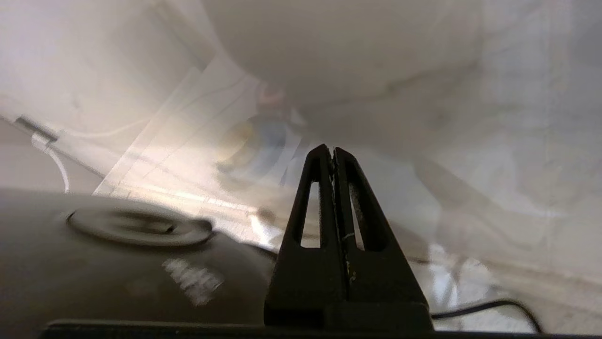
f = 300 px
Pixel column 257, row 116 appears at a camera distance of 9.4 in.
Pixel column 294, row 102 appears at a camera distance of 8.1 in.
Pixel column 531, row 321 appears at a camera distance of 10.7 in.
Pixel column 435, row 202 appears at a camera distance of 9.0 in.
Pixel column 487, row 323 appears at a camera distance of 11.2 in.
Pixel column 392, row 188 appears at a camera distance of 9.4 in.
